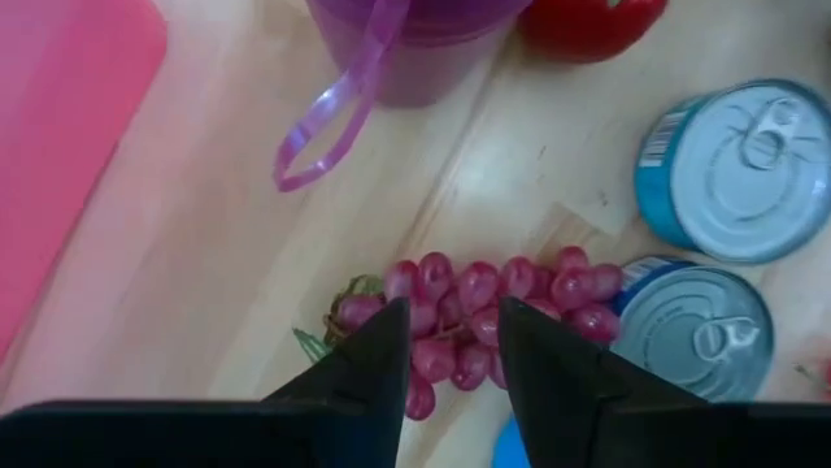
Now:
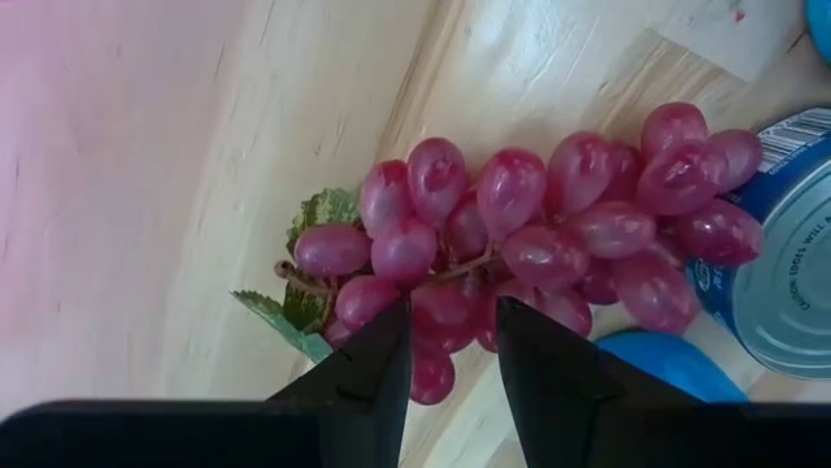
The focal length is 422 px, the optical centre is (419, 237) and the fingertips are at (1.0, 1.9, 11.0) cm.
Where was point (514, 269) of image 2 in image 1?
[478, 335]
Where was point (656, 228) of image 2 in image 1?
[560, 316]
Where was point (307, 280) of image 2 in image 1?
[340, 328]
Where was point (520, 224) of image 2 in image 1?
[482, 306]
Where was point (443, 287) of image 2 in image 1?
[434, 343]
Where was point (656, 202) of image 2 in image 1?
[560, 300]
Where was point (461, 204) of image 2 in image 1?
[449, 292]
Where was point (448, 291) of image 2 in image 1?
[437, 346]
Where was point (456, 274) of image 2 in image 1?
[442, 337]
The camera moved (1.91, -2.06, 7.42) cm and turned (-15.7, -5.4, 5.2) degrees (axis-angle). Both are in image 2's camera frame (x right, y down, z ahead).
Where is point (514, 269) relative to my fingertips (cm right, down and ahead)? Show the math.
Same point in image 1: (478, 335)
Lens distortion: small
Corrected for the turn = (478, 335) rotated by (15.7, 5.4, -5.2) degrees = (521, 211)
Disparity in y = 211 - 269 = -58 px
Pixels from centre = 211 - 237 = -26 px
Depth = (focal length * move down - pixels from centre * move ahead) / disparity = (422 * (-2.06) - (-26) * 7.42) / (-58) = (-869.32 - (-192.92)) / (-58) = -676.4 / (-58) = 11.7 cm
Right of the camera = (x - centre x) * depth / focal length = (514 - 419) * 11.7 / 422 = 2.6 cm
Down from the camera = (y - centre y) * depth / focal length = (269 - 237) * 11.7 / 422 = 0.9 cm
From the fingertips = (right, down, depth) - fingertips = (2.6, 0.9, 11.7) - (1.0, 1.9, 11.0) = (1.6, -1.0, 0.7) cm
Between the fingers? maybe
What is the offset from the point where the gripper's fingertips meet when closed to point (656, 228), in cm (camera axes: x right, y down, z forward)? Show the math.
Same point in image 1: (560, 316)
Lens distortion: small
Corrected for the turn = (560, 316) rotated by (15.7, 5.4, -5.2) degrees = (606, 185)
Disparity in x = 606 - 656 = -50 px
Pixels from centre = 606 - 419 = 187 px
Depth = (focal length * move right - pixels from centre * move ahead) / disparity = (422 * 1.91 - 187 * 7.42) / (-50) = (806.02 - 1387.54) / (-50) = -581.52 / (-50) = 11.6 cm
Right of the camera = (x - centre x) * depth / focal length = (656 - 419) * 11.6 / 422 = 6.5 cm
Down from the camera = (y - centre y) * depth / focal length = (228 - 237) * 11.6 / 422 = -0.2 cm
From the fingertips = (right, down, depth) - fingertips = (6.5, -0.2, 11.6) - (1.0, 1.9, 11.0) = (5.5, -2.1, 0.6) cm
Between the fingers? no
